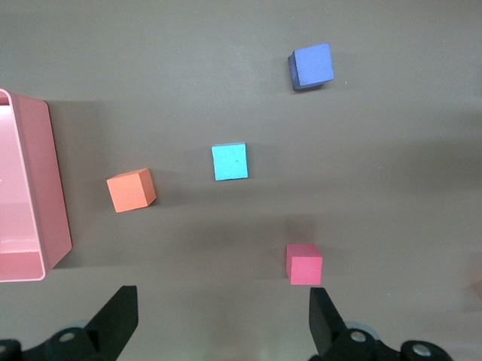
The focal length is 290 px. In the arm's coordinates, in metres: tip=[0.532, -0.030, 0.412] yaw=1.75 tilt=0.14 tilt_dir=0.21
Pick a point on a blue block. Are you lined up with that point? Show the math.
Blue block: pixel (230, 159)
Where the gripper would land: (236, 172)
Error right in the picture ≈ -0.010 m
Error up in the picture ≈ 0.022 m
Picture right, in the arm's axes = (cos(yaw), sin(yaw)) = (cos(1.75), sin(1.75)) = (-0.178, 0.984)
Picture up, in the arm's axes = (-sin(yaw), cos(yaw)) = (-0.984, -0.178)
Move = error right × picture right + error up × picture up = -0.010 × (-0.178, 0.984) + 0.022 × (-0.984, -0.178) = (-0.020, -0.014) m
Goal = tip + move = (0.532, -0.030) + (-0.020, -0.014) = (0.512, -0.044) m
Length of the move = √((-0.020)² + (-0.014)²) = 0.024 m
Lined up (within 0.02 m)? 0.024 ≥ 0.02, so no
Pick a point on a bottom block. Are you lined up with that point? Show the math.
Bottom block: pixel (303, 257)
Where the gripper would land: (236, 172)
Error right in the picture ≈ 0.123 m
Error up in the picture ≈ -0.167 m
Picture right, in the arm's axes = (cos(yaw), sin(yaw)) = (cos(1.75), sin(1.75)) = (-0.178, 0.984)
Picture up, in the arm's axes = (-sin(yaw), cos(yaw)) = (-0.984, -0.178)
Move = error right × picture right + error up × picture up = 0.123 × (-0.178, 0.984) + (-0.167) × (-0.984, -0.178) = (0.142, 0.151) m
Goal = tip + move = (0.532, -0.030) + (0.142, 0.151) = (0.674, 0.121) m
Length of the move = √(0.142² + 0.151²) = 0.207 m
Lined up (within 0.02 m)? 0.207 ≥ 0.02, so no
